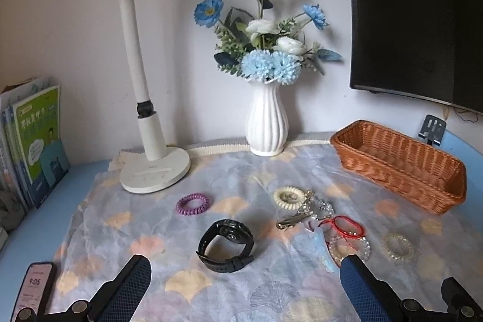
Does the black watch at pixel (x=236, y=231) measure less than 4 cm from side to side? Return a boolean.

false

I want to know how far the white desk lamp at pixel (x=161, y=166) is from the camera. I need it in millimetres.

457 mm

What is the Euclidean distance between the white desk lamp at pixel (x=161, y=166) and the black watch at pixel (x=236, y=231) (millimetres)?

258 mm

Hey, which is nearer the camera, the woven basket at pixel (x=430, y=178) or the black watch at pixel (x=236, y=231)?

the black watch

